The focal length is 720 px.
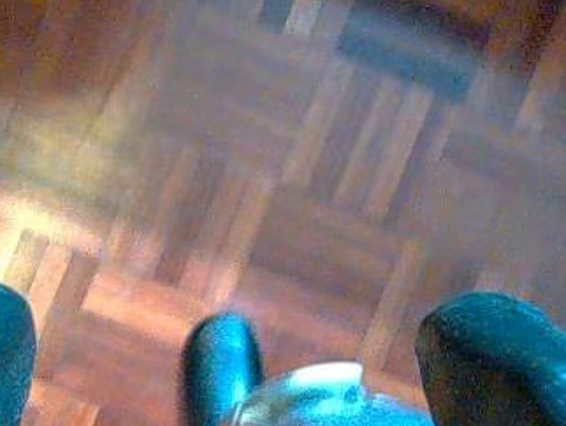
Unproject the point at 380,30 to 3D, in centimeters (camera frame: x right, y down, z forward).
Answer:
(8.7, -16.9, 70.6)

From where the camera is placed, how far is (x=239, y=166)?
2.209 ft

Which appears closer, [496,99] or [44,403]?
[44,403]

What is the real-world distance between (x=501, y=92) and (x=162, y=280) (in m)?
0.369

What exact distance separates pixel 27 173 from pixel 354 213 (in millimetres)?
310

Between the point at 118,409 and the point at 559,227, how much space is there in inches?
17.93

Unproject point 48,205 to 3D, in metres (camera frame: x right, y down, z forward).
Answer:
(-0.220, -0.008, 0.641)

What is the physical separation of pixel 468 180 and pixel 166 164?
11.33 inches

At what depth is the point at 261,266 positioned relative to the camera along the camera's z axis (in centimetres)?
66.8

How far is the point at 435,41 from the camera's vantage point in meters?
0.715

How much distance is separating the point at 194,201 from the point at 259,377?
0.572 ft

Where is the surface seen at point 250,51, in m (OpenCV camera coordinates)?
(-0.034, -0.150, 0.684)

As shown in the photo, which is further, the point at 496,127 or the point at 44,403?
the point at 496,127

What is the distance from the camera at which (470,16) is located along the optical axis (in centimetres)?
72.4

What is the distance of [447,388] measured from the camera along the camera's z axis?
0.316 ft

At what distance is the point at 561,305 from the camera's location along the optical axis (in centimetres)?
71.8

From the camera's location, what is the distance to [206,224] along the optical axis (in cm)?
66.4

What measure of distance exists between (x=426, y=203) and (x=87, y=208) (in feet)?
1.051

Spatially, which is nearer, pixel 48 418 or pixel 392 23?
pixel 48 418

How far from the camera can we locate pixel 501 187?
71.6cm

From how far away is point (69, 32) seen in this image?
2.161 ft
